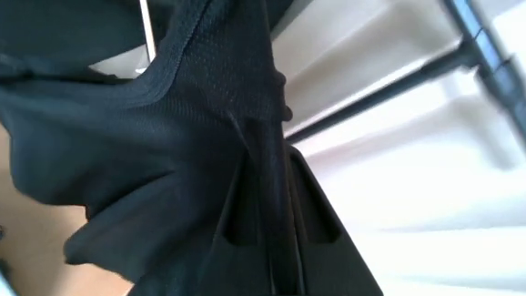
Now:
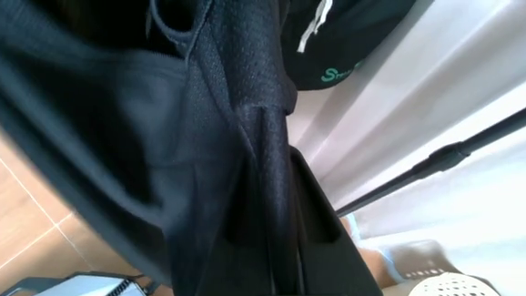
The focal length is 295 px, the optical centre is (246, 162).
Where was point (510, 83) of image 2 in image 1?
[329, 106]
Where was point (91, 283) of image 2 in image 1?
out of view
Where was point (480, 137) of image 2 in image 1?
[286, 141]
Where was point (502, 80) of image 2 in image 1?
[325, 103]
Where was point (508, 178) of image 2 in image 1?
[323, 176]
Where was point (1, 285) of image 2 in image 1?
out of view
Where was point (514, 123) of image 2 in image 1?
[303, 135]
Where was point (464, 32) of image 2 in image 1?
[306, 59]
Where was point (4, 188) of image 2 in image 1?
out of view
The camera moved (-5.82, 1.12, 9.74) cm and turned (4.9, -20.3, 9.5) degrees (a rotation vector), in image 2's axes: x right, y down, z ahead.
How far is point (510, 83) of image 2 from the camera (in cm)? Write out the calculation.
Same point in image 1: (329, 106)
Lens distortion: too large to triangulate
Estimated depth ≈ 52.6 cm
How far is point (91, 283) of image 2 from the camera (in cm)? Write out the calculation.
Same point in image 1: out of view, so can't triangulate
Estimated depth ≈ 77.4 cm
